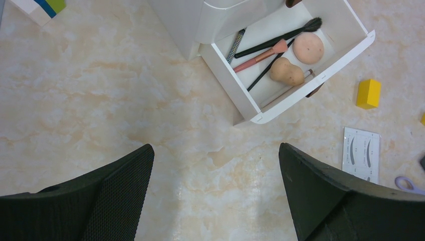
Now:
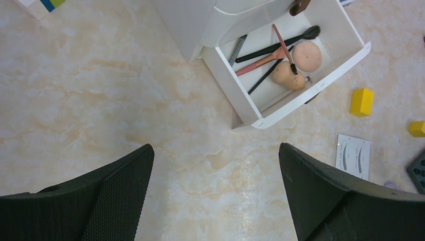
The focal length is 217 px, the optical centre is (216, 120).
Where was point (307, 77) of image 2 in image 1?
[310, 70]
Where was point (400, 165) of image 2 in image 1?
[413, 158]
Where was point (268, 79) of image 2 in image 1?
[267, 75]
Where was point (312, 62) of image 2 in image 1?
[314, 53]
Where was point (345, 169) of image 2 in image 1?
[352, 163]
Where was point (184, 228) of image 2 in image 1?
[187, 225]
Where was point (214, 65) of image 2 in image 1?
[212, 62]
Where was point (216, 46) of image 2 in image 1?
[212, 42]
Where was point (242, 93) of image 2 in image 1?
[241, 89]
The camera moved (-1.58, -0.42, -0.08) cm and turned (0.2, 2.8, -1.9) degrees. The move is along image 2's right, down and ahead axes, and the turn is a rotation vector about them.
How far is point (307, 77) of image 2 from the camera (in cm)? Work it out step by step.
Match in image 1: (310, 70)
Lens distortion: small
With the camera's turn undone = (310, 70) rotated by (-0.2, -2.8, 1.9) degrees = (299, 75)
Parallax in x = 299 - 307 = -8 px, too small to triangulate
Depth: about 39.6 cm
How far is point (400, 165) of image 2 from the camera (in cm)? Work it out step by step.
Match in image 1: (413, 158)
Lens distortion: small
With the camera's turn undone = (413, 158) rotated by (-0.2, -2.8, 1.9) degrees = (393, 163)
Parallax in x = 393 - 400 = -7 px, too small to triangulate
Depth: about 45.0 cm
